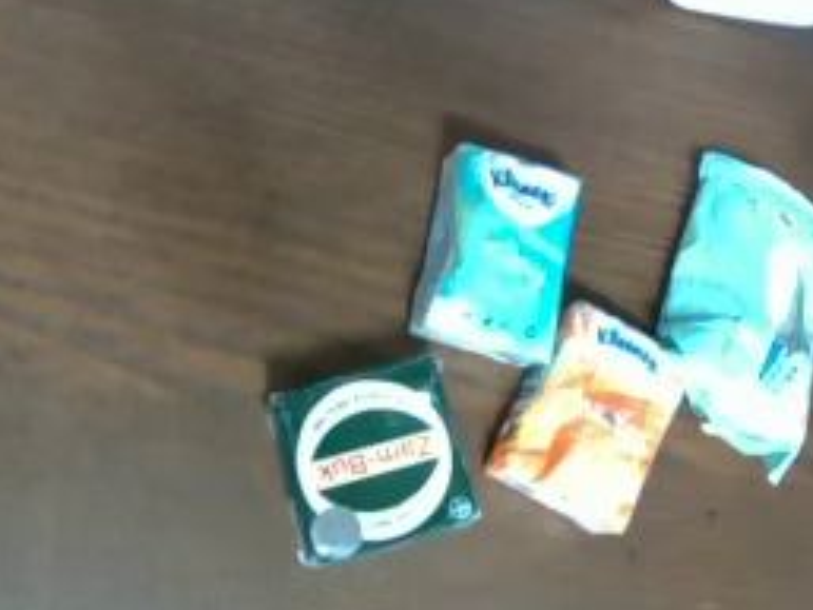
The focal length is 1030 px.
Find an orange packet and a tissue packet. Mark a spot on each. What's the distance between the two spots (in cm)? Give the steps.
Orange packet: pixel (593, 409), depth ≈ 37.5 cm
Tissue packet: pixel (767, 257), depth ≈ 40.0 cm
Gap across the image ≈ 9.3 cm
Depth gap = 40.0 - 37.5 = 2.5 cm
Straight-line distance = √(gap across the image² + depth gap²) = √(9.3² + 2.5²) = 9.6 cm
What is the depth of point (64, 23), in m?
0.392
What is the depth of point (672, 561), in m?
0.405
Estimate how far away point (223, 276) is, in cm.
38.7
